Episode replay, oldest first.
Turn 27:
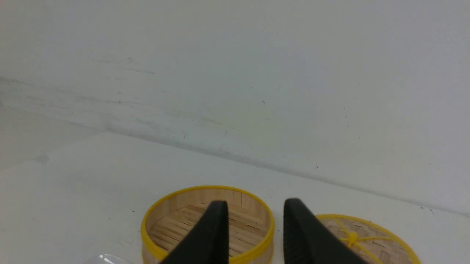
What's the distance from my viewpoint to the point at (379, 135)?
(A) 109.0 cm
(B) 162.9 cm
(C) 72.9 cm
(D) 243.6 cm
(C) 72.9 cm
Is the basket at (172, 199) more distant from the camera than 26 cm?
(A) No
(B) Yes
(B) Yes
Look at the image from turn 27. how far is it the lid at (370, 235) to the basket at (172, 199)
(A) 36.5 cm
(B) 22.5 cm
(A) 36.5 cm
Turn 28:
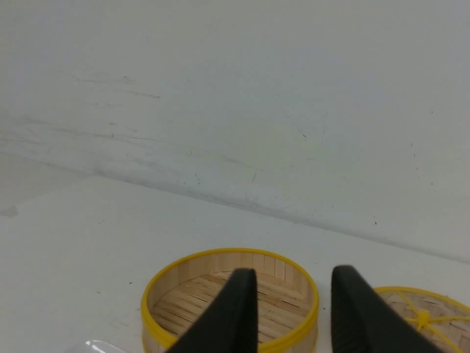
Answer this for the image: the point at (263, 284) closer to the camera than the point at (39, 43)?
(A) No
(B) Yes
(B) Yes
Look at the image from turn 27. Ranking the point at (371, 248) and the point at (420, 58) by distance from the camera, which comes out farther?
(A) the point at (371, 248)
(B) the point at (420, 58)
(B) the point at (420, 58)
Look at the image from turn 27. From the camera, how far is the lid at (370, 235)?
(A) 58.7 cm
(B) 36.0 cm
(A) 58.7 cm
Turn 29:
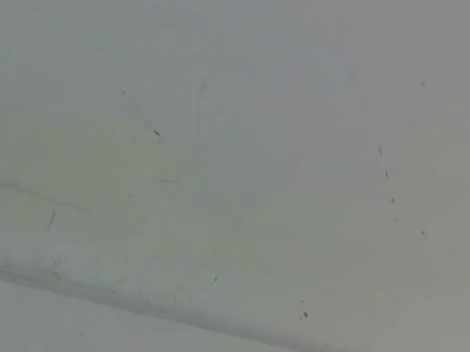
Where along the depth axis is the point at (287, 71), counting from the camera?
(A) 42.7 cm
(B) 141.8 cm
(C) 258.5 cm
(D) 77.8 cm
(D) 77.8 cm
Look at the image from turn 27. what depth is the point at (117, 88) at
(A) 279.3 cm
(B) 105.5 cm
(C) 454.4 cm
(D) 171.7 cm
(B) 105.5 cm
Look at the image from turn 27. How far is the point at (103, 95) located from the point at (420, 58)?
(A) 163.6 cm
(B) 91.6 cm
(B) 91.6 cm
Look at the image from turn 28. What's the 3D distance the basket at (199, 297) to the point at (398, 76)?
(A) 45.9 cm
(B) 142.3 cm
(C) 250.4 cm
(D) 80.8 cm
(A) 45.9 cm
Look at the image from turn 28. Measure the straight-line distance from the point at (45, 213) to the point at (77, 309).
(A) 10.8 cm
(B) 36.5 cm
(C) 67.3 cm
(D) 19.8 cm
(B) 36.5 cm
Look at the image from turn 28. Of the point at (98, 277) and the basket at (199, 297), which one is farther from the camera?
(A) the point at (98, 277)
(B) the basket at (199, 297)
(A) the point at (98, 277)
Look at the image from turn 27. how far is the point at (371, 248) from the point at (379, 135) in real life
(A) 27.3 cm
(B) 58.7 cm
(A) 27.3 cm
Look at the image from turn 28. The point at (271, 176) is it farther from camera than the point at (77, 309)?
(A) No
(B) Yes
(B) Yes
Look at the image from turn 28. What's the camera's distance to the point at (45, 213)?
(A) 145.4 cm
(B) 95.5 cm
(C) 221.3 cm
(B) 95.5 cm
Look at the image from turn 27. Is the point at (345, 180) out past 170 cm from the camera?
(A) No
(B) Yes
(A) No
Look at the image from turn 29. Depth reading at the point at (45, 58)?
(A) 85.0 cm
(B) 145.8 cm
(A) 85.0 cm
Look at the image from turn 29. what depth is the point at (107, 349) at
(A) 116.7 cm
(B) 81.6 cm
(B) 81.6 cm
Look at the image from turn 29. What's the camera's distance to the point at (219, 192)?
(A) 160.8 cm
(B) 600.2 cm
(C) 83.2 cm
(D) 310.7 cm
(C) 83.2 cm
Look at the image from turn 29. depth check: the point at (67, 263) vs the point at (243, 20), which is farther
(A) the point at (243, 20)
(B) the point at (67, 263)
(B) the point at (67, 263)
